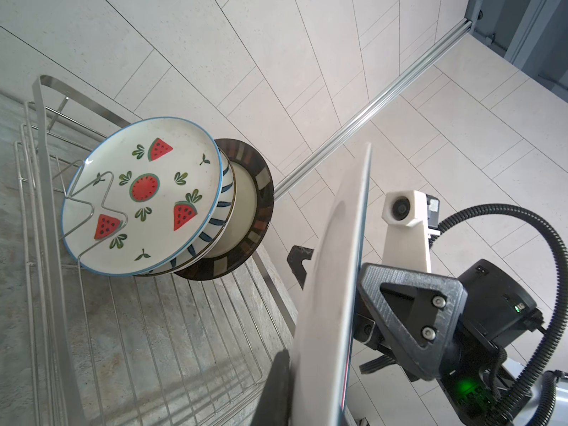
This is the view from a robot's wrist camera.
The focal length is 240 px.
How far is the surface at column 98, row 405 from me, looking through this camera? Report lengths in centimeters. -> Approximately 22.6 centimeters.
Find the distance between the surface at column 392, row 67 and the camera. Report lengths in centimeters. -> That's 78.4 centimeters.
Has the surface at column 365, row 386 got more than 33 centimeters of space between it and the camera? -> yes
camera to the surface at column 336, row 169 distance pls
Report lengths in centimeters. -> 88.4 centimeters or so.
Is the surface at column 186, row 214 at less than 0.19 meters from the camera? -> no
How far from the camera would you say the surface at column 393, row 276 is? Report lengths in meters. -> Around 0.152 meters.
